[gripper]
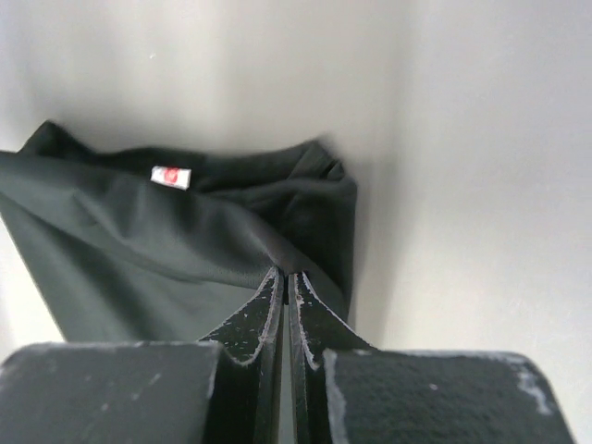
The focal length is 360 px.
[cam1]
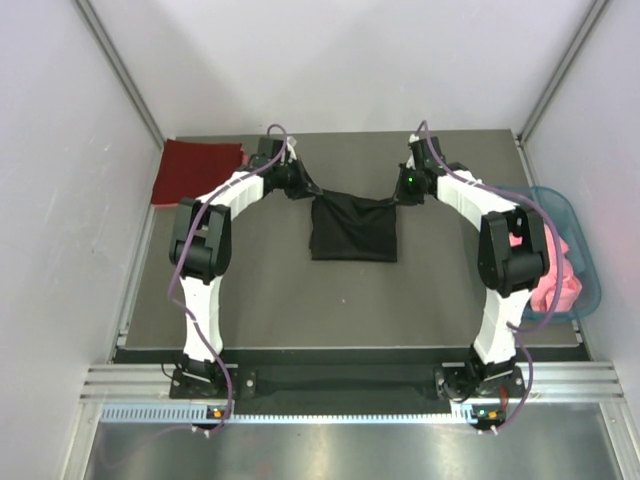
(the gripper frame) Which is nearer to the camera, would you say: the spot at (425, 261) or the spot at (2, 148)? spot at (425, 261)
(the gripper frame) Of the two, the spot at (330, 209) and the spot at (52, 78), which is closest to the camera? spot at (330, 209)
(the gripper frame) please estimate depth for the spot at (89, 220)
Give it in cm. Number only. 20
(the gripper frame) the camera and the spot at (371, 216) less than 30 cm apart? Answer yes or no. yes
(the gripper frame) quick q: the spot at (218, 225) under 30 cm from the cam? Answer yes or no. yes
